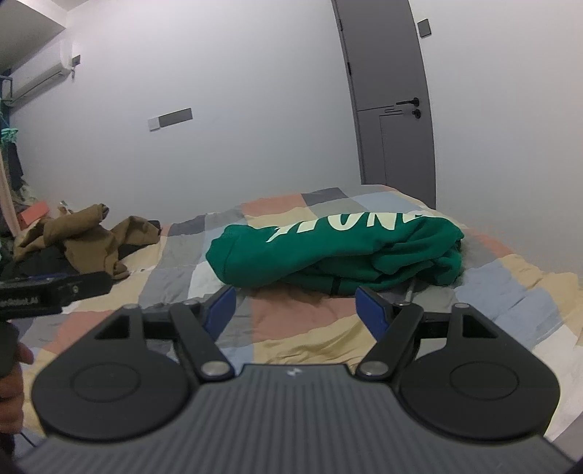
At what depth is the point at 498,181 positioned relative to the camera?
83.0cm

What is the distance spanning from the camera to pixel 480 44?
0.671 meters

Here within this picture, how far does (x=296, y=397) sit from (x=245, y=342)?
0.343m

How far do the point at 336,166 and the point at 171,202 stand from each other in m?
1.311

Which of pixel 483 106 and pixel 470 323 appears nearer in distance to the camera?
pixel 470 323

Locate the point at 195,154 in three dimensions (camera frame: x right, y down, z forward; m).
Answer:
(-0.723, -0.524, 1.847)

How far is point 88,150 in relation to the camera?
5.149 feet

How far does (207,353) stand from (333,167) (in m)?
2.172

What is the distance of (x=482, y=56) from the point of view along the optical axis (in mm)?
691

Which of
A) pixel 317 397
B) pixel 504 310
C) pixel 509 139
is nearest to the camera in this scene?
pixel 317 397

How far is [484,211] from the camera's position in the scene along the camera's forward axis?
94.7 cm

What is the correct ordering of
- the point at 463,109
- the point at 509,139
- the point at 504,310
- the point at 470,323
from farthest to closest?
the point at 463,109 → the point at 509,139 → the point at 504,310 → the point at 470,323

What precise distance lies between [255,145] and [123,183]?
3.426 feet

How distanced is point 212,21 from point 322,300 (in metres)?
2.102

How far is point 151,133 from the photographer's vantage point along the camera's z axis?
5.564 ft

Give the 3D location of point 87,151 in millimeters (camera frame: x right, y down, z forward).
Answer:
(-1580, -572, 1568)

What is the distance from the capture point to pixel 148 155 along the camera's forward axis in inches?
68.38

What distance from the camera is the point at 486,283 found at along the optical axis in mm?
375

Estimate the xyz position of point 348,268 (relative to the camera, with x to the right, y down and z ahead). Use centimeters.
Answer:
(8.2, 6.4, 41.6)

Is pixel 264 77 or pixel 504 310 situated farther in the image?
pixel 264 77

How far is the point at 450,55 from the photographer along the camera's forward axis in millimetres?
852

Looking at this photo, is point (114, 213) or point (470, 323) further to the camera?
point (114, 213)

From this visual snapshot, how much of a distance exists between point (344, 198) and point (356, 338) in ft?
2.327
